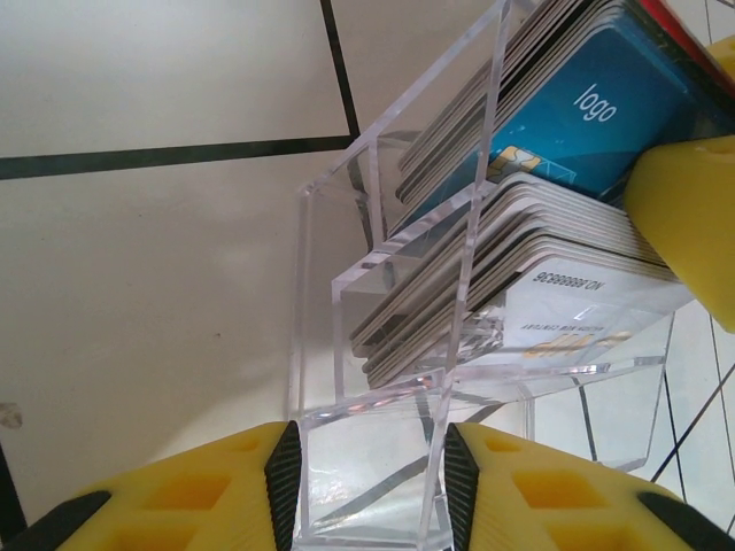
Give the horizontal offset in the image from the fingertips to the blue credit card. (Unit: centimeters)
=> right 4.5 cm
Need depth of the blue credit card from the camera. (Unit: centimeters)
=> around 8.1 cm
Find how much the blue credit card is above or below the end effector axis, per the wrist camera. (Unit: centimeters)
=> up 6.5 cm
